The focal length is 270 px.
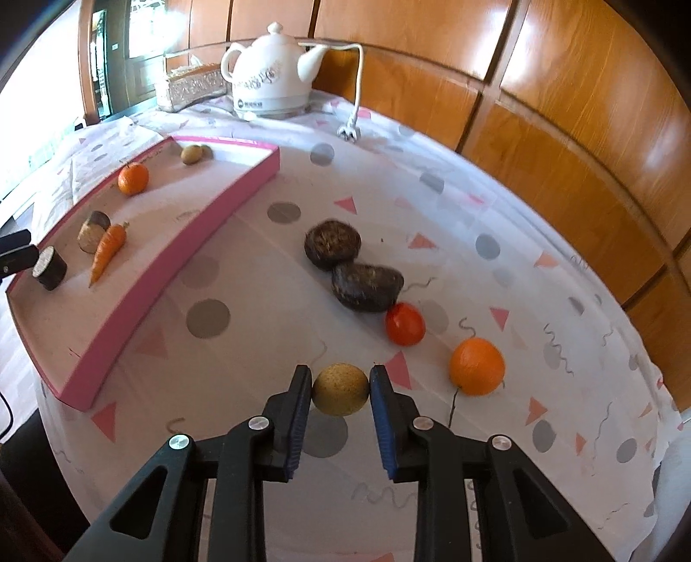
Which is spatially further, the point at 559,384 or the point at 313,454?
the point at 559,384

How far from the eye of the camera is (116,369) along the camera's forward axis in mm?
128

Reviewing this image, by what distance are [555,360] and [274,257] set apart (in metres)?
0.289

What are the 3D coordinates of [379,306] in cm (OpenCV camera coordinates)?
(2.6, 0.3, 17.0)

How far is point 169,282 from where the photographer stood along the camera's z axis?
16.9 cm

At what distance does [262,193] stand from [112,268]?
0.163 meters

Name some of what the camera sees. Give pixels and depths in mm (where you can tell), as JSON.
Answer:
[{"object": "pink tray", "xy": [172, 255], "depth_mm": 161}, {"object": "tablecloth", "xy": [539, 241]}]

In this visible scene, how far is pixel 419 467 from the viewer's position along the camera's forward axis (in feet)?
0.210

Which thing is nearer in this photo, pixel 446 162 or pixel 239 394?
pixel 239 394

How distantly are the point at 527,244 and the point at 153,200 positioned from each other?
1.372ft

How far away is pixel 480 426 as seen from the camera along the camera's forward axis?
0.517 ft

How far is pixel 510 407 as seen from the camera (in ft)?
0.553

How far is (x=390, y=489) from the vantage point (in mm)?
128

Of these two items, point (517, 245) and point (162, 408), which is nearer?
point (162, 408)

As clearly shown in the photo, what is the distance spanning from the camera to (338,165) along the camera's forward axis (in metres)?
0.287

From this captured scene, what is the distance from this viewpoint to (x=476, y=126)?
30.0cm

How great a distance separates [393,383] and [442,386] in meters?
0.037

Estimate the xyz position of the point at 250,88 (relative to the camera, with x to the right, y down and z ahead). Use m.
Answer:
(-0.153, -0.365, 0.326)
